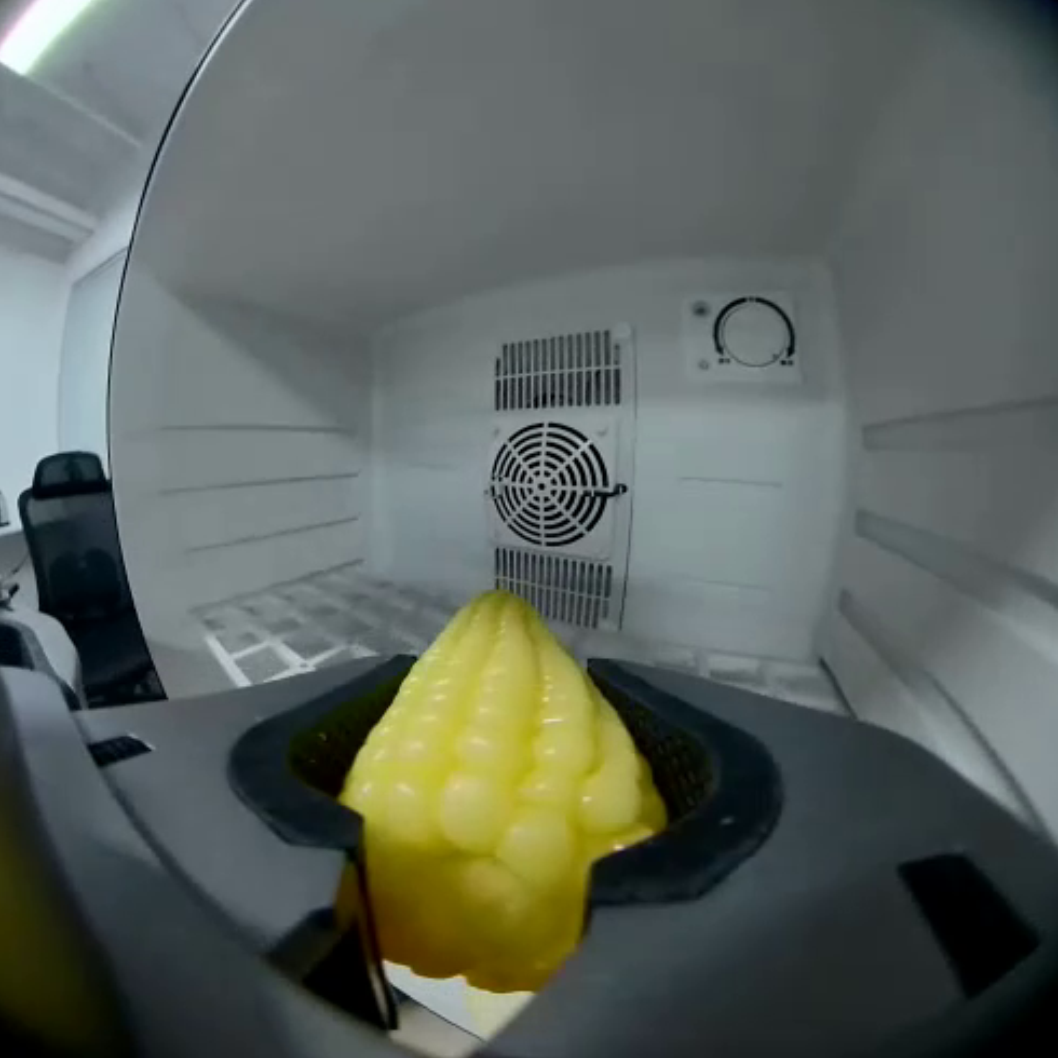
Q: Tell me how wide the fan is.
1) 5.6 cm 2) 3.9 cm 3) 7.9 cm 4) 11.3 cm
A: 3) 7.9 cm
